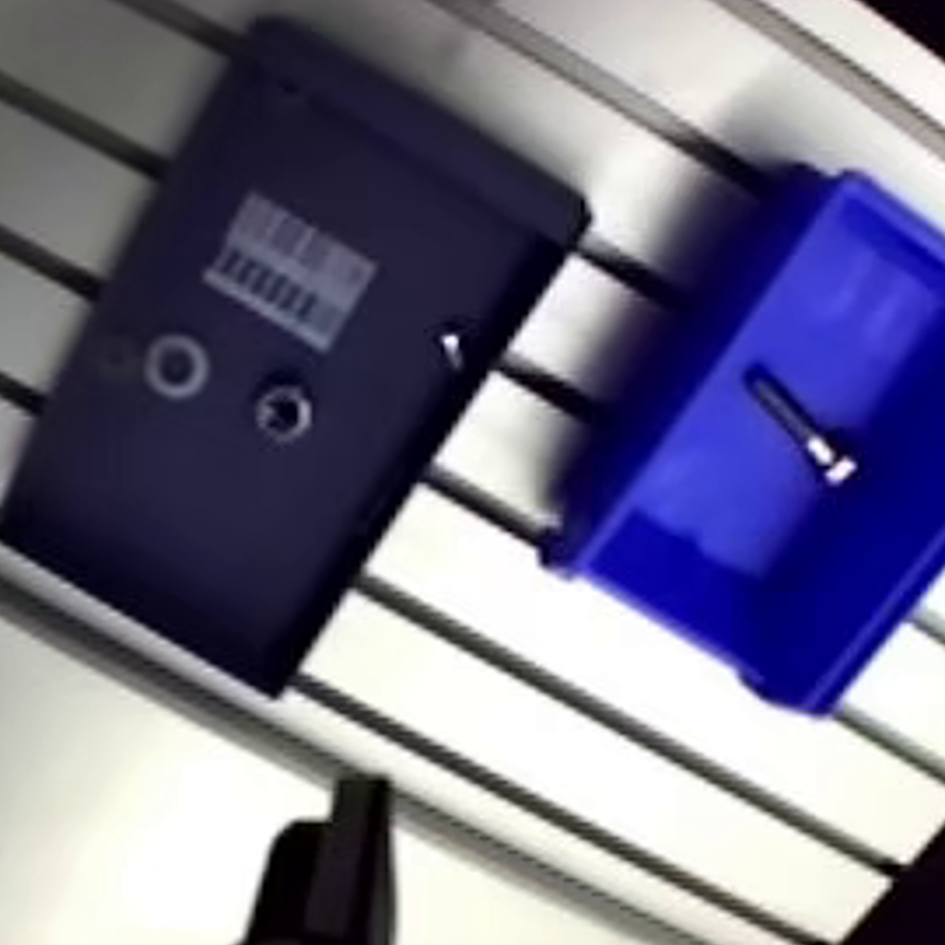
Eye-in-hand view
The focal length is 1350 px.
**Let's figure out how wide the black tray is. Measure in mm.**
129

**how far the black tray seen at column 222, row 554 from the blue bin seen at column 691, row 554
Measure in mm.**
172

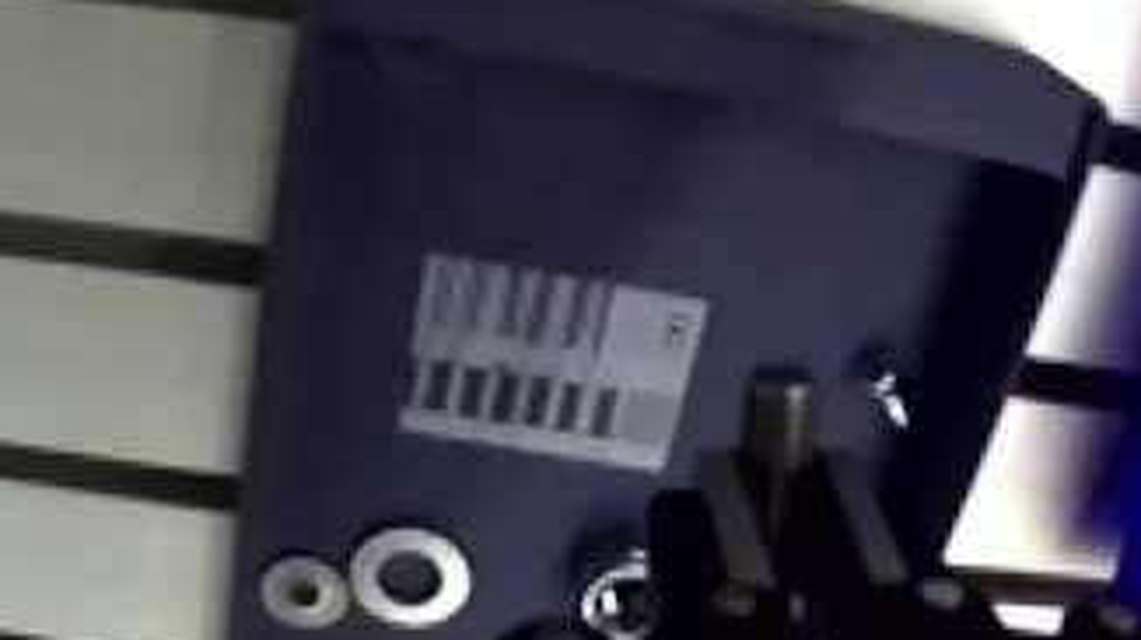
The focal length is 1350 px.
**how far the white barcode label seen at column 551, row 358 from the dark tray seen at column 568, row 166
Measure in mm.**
36

